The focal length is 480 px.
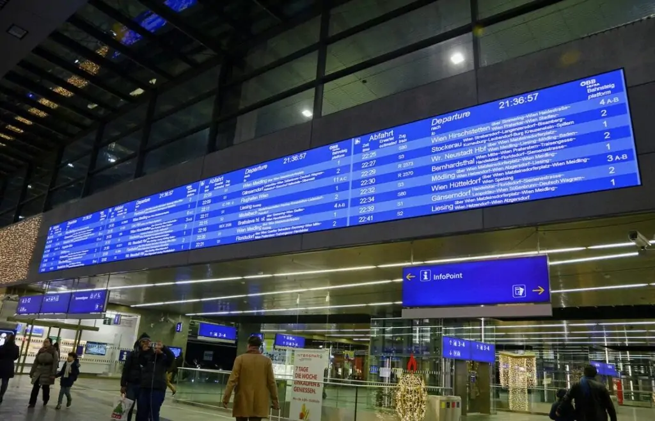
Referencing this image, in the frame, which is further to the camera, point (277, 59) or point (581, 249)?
point (277, 59)

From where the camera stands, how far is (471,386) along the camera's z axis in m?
14.4

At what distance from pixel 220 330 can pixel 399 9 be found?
12913 millimetres

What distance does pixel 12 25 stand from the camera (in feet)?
21.8

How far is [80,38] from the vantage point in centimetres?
1023

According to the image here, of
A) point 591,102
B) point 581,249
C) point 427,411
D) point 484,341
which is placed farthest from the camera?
point 484,341

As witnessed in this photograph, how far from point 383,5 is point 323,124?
8.65ft

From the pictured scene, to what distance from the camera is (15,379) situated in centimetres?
1485

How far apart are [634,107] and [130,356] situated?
6745 mm

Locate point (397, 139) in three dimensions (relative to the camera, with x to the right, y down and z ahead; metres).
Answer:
(0.97, -0.98, 6.55)

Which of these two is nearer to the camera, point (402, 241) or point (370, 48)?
point (402, 241)

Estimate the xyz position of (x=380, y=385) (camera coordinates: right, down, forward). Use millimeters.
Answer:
(1084, 3594, 9766)

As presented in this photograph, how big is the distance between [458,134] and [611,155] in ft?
5.67

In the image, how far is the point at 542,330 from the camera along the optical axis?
17.2 m

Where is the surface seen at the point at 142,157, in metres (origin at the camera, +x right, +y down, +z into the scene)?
(-4.58, -1.32, 11.77)

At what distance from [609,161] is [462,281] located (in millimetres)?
1938

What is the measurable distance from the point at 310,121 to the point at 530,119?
3.59 metres

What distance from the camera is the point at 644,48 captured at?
514cm

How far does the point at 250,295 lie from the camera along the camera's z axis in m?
12.8

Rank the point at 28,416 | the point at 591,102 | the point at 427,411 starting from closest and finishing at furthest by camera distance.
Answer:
the point at 591,102, the point at 28,416, the point at 427,411

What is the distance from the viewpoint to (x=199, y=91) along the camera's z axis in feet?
37.0

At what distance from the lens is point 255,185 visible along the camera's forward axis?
8031mm

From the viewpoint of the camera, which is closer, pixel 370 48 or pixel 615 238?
pixel 615 238
